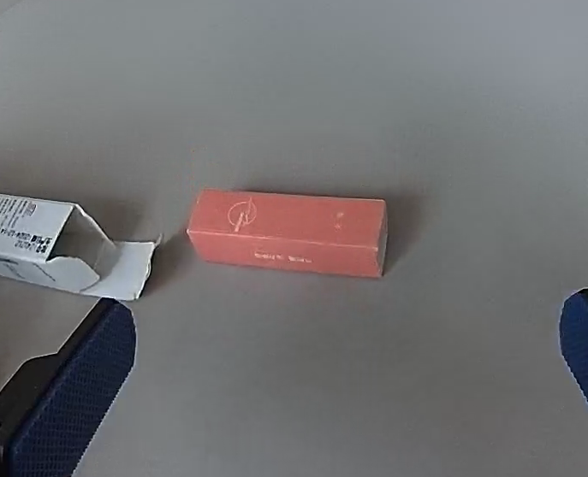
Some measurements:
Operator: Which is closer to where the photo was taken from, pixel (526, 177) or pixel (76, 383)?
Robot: pixel (76, 383)
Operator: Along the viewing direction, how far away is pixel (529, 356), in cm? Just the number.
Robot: 15.0
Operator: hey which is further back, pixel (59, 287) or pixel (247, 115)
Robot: pixel (247, 115)
